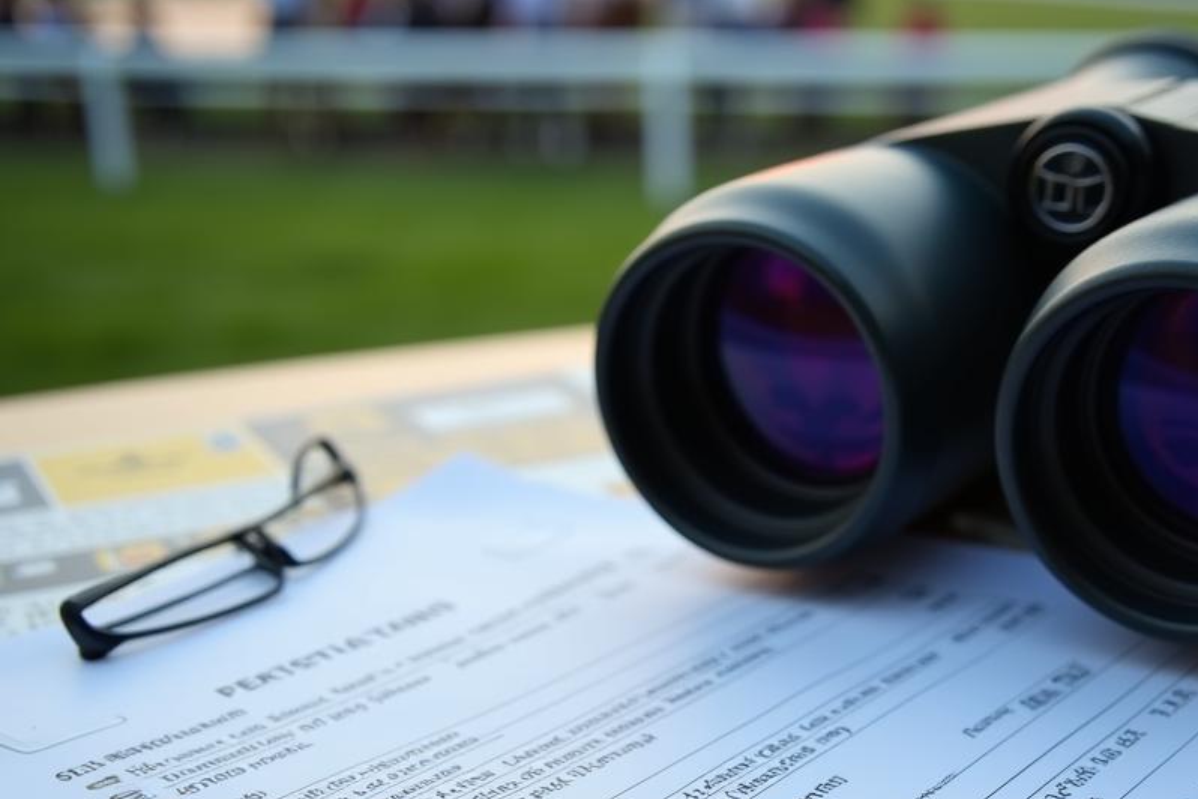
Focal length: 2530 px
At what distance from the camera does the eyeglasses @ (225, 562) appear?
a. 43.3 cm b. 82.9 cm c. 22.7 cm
b
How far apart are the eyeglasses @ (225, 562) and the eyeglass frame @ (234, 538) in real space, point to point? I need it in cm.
1.6 cm
